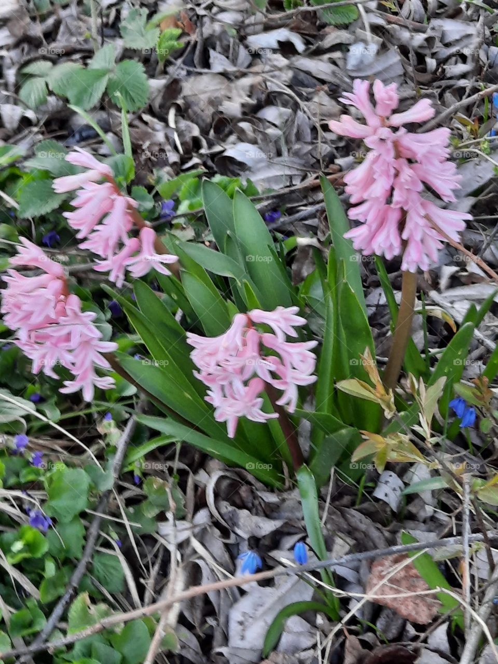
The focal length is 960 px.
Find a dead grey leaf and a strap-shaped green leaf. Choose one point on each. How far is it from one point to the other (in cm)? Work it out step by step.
Dead grey leaf: pixel (261, 613), depth ≈ 49.5 cm
Strap-shaped green leaf: pixel (260, 255), depth ≈ 54.4 cm
Offset in the image plane ≈ 18.9 cm
Depth offset = 54.4 - 49.5 = 4.9 cm
Straight-line distance = √(offset in the image plane² + depth offset²) = √(18.9² + 4.9²) = 19.5 cm
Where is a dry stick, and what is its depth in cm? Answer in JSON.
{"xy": [467, 550], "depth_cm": 40.7}
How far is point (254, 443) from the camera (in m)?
0.534
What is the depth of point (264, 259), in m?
0.544
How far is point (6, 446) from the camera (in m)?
0.561
